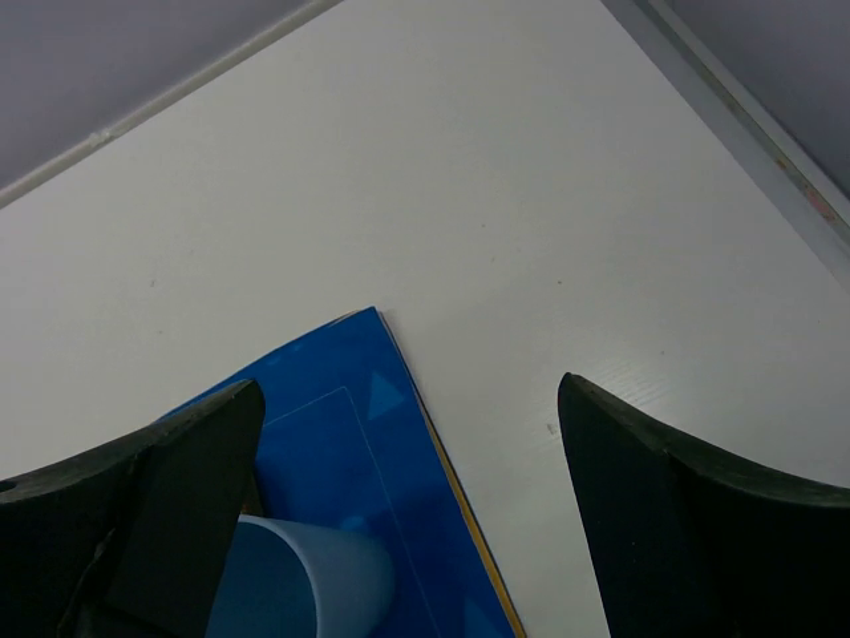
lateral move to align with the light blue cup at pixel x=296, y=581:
Left by 3 inches.
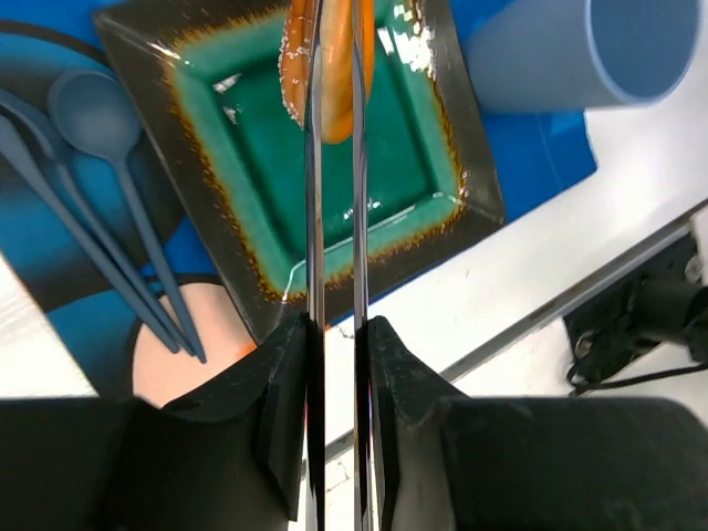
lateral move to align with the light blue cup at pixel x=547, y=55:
Right by 4 inches.
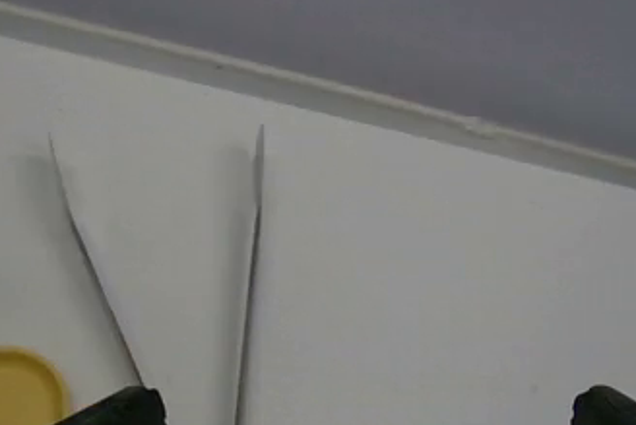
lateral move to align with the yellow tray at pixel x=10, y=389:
Left by 8 inches.
